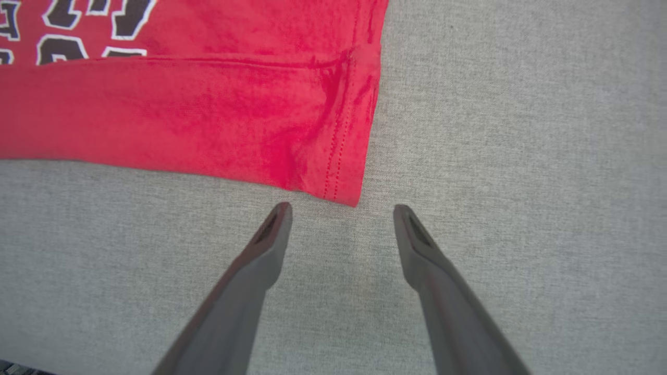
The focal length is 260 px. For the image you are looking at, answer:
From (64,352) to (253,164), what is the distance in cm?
18.5

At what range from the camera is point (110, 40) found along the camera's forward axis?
0.155 meters

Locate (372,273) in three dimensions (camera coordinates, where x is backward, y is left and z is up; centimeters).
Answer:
(-14.7, -2.3, -5.0)

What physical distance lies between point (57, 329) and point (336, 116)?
23.0 centimetres

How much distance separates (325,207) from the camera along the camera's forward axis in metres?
0.149

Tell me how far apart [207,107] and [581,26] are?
241 millimetres

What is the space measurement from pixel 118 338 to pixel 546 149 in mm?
290

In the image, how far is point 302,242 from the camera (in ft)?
0.488

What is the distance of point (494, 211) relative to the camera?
5.75 inches

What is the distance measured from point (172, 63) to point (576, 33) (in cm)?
25.2

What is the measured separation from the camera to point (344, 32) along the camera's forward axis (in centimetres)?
15.1

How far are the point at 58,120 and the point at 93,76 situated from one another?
1.42 inches

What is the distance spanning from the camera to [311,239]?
0.488ft

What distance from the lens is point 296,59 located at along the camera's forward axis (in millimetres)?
149

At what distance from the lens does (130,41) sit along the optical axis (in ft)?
0.505

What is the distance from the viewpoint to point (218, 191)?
15.1 cm

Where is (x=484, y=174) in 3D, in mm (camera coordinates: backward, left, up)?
(-147, -88, 7)

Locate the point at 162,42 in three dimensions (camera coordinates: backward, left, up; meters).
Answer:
(-0.153, 0.105, 0.088)
